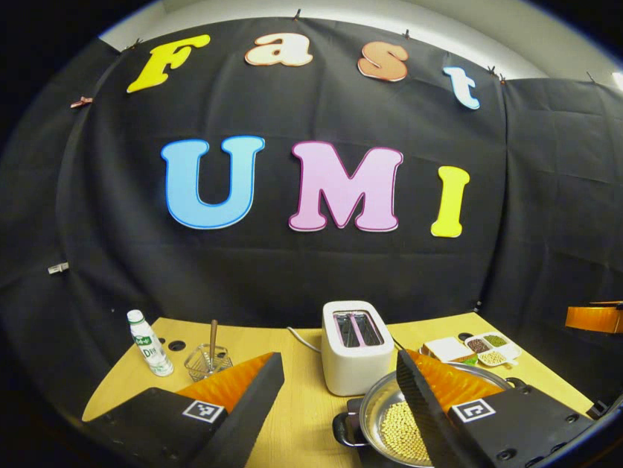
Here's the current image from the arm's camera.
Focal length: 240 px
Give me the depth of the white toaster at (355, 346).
Depth: 394 millimetres.
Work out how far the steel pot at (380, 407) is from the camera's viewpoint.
255 millimetres.
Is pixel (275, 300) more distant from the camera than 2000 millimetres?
no
